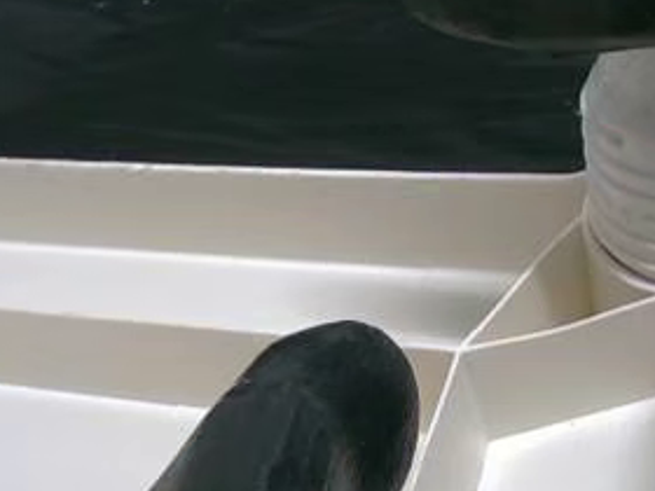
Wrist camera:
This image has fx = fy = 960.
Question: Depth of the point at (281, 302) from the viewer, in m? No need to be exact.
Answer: Roughly 0.26m.

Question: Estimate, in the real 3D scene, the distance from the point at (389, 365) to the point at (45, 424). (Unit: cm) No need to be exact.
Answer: roughly 19cm

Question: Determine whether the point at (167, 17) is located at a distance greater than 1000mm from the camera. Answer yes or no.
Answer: No

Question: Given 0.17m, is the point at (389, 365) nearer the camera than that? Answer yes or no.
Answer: Yes

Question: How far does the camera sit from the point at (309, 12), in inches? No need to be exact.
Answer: I'd estimate 15in.

